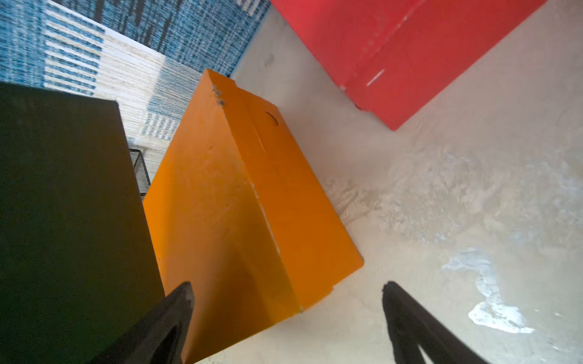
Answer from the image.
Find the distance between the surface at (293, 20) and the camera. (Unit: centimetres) about 15.2 cm
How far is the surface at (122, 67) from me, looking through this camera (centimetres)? about 37.0 cm
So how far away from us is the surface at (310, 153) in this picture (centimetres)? about 27.7 cm
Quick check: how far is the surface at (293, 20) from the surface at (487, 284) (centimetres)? about 24.2 cm
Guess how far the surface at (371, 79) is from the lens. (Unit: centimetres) about 12.8 cm
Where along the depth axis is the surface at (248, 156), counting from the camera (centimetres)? about 18.7 cm
